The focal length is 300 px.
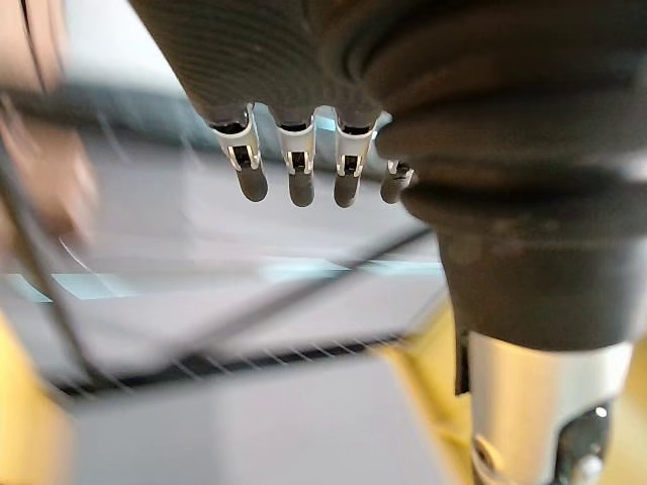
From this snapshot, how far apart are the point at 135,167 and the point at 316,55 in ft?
1.064

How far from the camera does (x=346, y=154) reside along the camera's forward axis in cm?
14.7

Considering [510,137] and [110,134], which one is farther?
[110,134]

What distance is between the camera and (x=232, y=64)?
0.072m

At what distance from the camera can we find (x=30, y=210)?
0.930ft

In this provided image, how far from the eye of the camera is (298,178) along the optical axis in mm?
173

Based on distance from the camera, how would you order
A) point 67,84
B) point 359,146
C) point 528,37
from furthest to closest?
point 67,84, point 359,146, point 528,37

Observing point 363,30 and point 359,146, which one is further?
point 359,146

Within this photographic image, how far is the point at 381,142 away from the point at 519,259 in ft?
0.122

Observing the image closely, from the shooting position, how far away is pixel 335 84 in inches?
2.97

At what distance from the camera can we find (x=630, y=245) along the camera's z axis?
0.044 metres

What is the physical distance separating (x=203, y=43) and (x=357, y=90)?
0.118 ft

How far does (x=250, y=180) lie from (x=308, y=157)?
0.115ft

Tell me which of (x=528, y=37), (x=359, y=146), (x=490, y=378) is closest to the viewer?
(x=528, y=37)

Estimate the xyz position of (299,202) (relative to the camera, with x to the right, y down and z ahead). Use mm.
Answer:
(-19, -31, 190)

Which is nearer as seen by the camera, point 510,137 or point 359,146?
point 510,137

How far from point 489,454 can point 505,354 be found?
0.027 meters

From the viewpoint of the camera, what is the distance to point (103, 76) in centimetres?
24.7

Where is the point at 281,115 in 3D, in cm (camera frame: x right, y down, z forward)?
(-1.9, -5.2, 11.5)

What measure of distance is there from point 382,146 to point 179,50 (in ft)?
0.168

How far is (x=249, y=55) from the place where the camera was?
68 millimetres

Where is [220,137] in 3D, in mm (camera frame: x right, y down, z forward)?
(-47, -49, 130)

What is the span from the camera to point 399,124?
61mm
